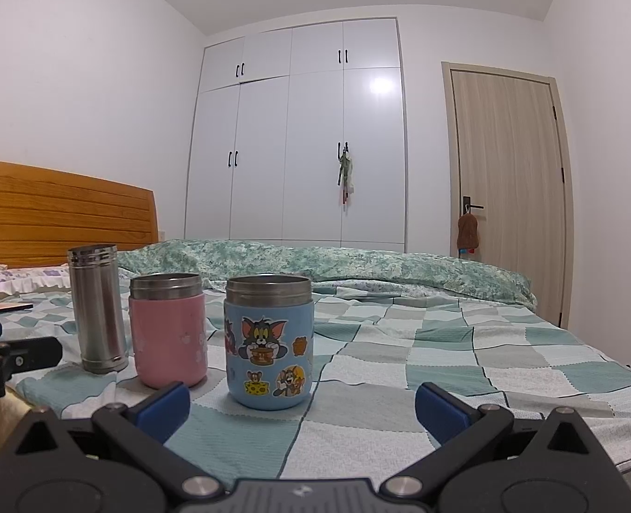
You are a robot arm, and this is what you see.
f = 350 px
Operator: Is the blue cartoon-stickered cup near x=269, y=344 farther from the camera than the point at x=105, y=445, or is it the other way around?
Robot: Of the blue cartoon-stickered cup near x=269, y=344 and the point at x=105, y=445, the one farther from the camera is the blue cartoon-stickered cup near x=269, y=344.
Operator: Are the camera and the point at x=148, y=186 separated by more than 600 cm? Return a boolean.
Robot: False
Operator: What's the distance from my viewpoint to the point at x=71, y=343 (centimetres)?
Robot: The z-distance from the camera to the point at x=71, y=343 is 38.9 cm.
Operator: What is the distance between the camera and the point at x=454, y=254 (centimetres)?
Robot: The camera is separated from the point at x=454, y=254 by 222.6 cm.
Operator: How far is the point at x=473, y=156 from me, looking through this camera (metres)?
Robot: Seen from the camera, the point at x=473, y=156 lies at a depth of 2.206 m.
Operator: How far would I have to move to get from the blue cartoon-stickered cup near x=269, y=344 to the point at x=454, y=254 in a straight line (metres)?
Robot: The point at x=454, y=254 lies at a distance from the blue cartoon-stickered cup near x=269, y=344 of about 2.188 m.
